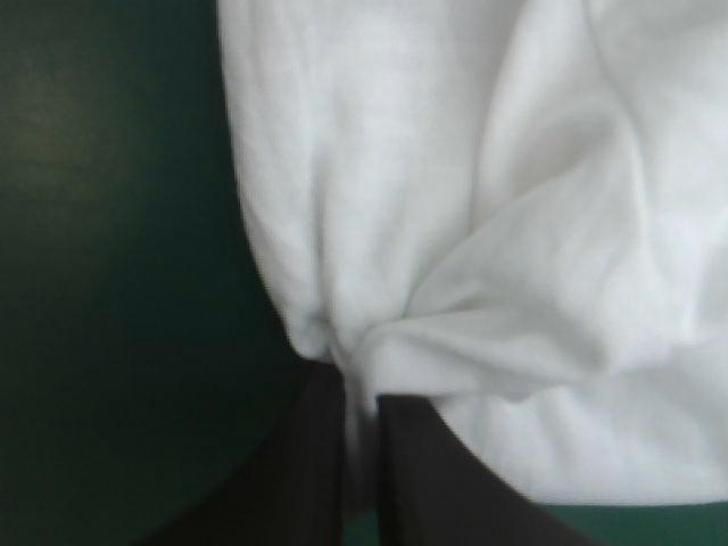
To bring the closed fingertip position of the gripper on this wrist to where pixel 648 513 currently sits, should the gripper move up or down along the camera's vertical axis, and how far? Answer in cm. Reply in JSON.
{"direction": "down", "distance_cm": 3.2}

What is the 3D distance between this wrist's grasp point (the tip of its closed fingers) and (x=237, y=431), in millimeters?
31

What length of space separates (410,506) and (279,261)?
51 mm

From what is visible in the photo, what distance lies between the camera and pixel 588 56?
0.307 ft

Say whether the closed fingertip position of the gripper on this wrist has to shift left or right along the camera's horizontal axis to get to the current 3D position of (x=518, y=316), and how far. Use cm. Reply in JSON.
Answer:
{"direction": "right", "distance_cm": 2.6}

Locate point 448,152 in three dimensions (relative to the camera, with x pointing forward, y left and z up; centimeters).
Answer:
(10.1, -1.6, 1.6)

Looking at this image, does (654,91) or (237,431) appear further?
(237,431)

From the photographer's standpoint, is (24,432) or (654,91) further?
(24,432)

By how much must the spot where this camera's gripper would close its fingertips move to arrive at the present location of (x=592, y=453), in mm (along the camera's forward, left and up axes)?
(2, -48, -13)

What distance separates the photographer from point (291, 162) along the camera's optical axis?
0.10m

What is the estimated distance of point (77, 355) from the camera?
118 millimetres

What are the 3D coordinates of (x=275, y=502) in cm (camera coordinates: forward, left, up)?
(6.7, 1.0, -3.0)

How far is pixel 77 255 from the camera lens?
110 mm

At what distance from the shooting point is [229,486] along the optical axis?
0.07 meters

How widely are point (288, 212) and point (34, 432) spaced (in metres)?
0.08

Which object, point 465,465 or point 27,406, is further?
point 27,406

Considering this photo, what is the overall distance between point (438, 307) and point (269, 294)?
0.03 metres

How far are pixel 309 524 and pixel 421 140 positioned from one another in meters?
0.06

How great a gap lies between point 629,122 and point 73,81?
92 millimetres

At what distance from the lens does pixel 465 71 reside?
0.10 m

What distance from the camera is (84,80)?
0.317ft

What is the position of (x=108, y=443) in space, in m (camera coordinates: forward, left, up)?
(0.127, 0.056, -0.044)

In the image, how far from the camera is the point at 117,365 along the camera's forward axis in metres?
0.12

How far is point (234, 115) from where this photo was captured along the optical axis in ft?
0.32

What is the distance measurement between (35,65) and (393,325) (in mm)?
76
